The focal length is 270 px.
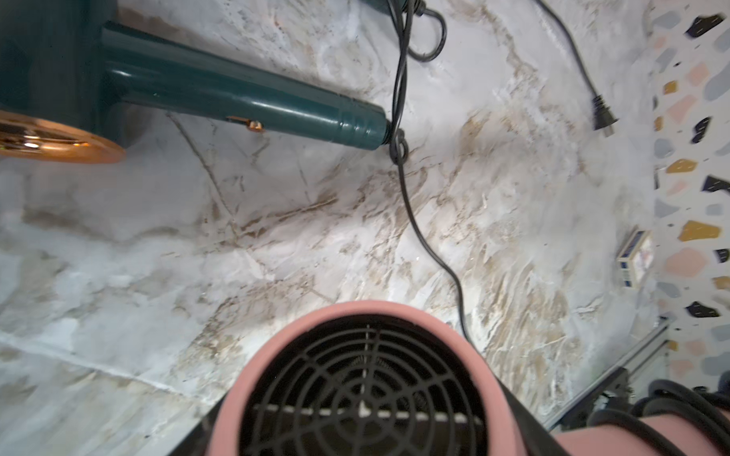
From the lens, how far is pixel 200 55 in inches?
5.86

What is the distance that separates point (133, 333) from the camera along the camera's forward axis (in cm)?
16.8

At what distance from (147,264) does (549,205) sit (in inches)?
17.24

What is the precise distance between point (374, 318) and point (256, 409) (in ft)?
0.122

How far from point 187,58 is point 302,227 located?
11.7 cm

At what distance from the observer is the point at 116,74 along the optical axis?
5.06 inches

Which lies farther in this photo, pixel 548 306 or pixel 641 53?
pixel 641 53

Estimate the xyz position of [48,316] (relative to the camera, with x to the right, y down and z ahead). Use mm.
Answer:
(-178, 47, 152)

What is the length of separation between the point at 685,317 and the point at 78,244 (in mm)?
943

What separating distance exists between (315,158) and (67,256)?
0.522 ft

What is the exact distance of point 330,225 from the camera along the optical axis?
22.5cm

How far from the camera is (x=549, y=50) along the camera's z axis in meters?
0.356

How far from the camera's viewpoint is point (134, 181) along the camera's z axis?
0.168 m

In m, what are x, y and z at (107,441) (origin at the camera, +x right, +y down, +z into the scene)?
(-0.158, 0.122, 0.164)

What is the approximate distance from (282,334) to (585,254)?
19.43 inches

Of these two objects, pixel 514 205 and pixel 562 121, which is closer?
pixel 514 205

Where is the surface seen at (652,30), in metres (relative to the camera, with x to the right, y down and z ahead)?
(0.530, -0.341, 0.498)

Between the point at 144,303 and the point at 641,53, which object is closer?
the point at 144,303

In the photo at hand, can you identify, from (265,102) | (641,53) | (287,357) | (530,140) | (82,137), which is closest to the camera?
(287,357)

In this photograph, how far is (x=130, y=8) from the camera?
6.53 inches

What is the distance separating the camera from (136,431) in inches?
6.68

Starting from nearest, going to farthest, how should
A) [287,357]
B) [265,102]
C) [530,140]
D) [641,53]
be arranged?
[287,357]
[265,102]
[530,140]
[641,53]

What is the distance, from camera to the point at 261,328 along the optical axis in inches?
7.96
